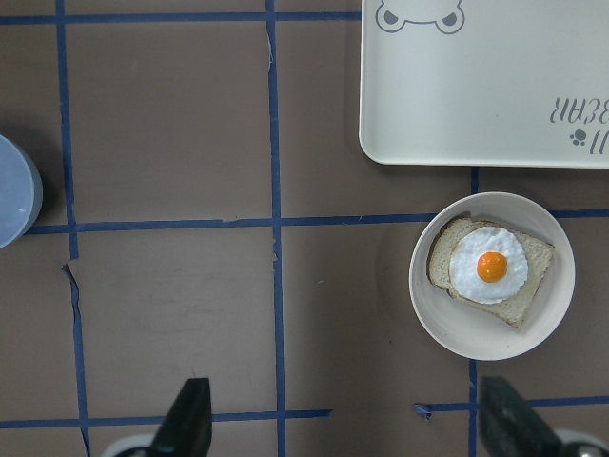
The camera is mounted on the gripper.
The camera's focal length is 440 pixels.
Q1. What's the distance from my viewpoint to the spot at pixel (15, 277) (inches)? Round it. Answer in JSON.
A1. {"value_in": 21}

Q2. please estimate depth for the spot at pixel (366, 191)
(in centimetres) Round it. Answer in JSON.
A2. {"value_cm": 53}

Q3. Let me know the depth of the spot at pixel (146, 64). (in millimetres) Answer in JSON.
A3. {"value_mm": 510}

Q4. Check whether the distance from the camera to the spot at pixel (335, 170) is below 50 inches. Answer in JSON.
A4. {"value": true}

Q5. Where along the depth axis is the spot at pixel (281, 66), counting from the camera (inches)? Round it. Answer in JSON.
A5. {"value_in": 20}

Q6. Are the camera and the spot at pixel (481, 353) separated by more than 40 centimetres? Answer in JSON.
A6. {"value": true}

